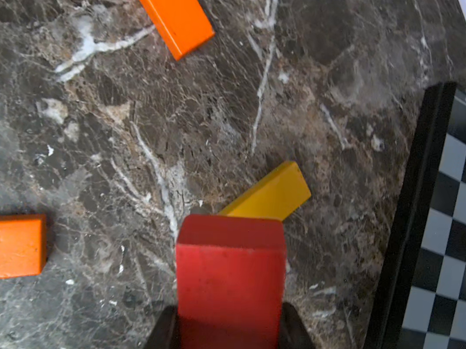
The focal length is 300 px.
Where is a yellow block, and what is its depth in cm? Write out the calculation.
Position in the image: (281, 192)
Opposite edges: (254, 184), (282, 220)
Span in the image = √((282 - 254)² + (220 - 184)²) = 46 px
Physical span ≈ 3.2 cm
Distance from the camera = focal length · physical span / span in the image = 300 · 3.2 / 46 = 20.9 cm
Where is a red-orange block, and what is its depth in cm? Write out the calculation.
Position in the image: (231, 251)
Opposite edges: (178, 310), (280, 310)
Span in the image = 280 - 178 = 102 px
Physical span ≈ 2.8 cm
Distance from the camera = focal length · physical span / span in the image = 300 · 2.8 / 102 = 8.2 cm
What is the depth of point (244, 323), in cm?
8.1
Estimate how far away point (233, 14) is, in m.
0.215
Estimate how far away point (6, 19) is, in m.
0.165
